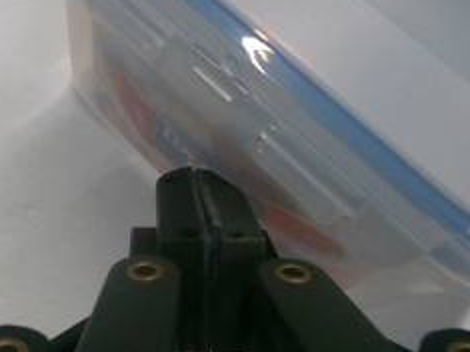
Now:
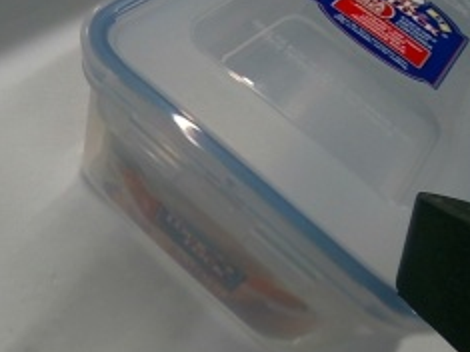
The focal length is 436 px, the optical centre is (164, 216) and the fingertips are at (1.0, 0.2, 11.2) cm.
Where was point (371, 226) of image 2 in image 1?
[453, 131]
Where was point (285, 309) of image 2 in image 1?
[314, 254]
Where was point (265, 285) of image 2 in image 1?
[286, 219]
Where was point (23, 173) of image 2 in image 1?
[1, 84]
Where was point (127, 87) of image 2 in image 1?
out of view
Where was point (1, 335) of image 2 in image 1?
out of view
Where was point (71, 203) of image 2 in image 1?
[57, 121]
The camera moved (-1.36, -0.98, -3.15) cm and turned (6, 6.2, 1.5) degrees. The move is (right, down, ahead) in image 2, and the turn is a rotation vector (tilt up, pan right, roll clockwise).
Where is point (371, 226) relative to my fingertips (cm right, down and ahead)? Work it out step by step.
Same point in image 1: (453, 131)
Lens distortion: small
With the camera's turn undone = (453, 131) rotated by (-6, -6.2, -1.5) degrees = (384, 175)
Parallax in y = 175 - 226 = -51 px
Pixels from centre = 175 - 216 = -41 px
Depth = (focal length * move down - pixels from centre * move ahead) / parallax = (436 * (-0.98) - (-41) * (-3.15)) / (-51) = (-427.28 - 129.15) / (-51) = -556.43 / (-51) = 10.9 cm
Right of the camera = (x - centre x) * depth / focal length = (371 - 164) * 10.9 / 436 = 5.2 cm
Down from the camera = (y - centre y) * depth / focal length = (226 - 216) * 10.9 / 436 = 0.2 cm
Offset = (right, down, depth) - fingertips = (5.2, 0.2, 10.9) - (1.0, 0.2, 11.2) = (4.2, 0.0, -0.3) cm
Would the fingertips close on that exact spot? maybe
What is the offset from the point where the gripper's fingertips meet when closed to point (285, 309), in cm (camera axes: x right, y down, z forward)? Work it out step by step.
Same point in image 1: (314, 254)
Lens distortion: small
With the camera's turn undone = (314, 254) rotated by (-6, -6.2, -1.5) degrees = (266, 295)
Parallax in x = 266 - 285 = -19 px
Pixels from centre = 266 - 164 = 102 px
Depth = (focal length * move right - pixels from centre * move ahead) / parallax = (436 * (-1.36) - 102 * (-3.15)) / (-19) = (-592.96 - (-321.3)) / (-19) = -271.66 / (-19) = 14.3 cm
Right of the camera = (x - centre x) * depth / focal length = (285 - 164) * 14.3 / 436 = 4.0 cm
Down from the camera = (y - centre y) * depth / focal length = (309 - 216) * 14.3 / 436 = 3.1 cm
Offset = (right, down, depth) - fingertips = (4.0, 3.1, 14.3) - (1.0, 0.2, 11.2) = (3.0, 2.9, 3.1) cm
Would the fingertips close on that exact spot? no
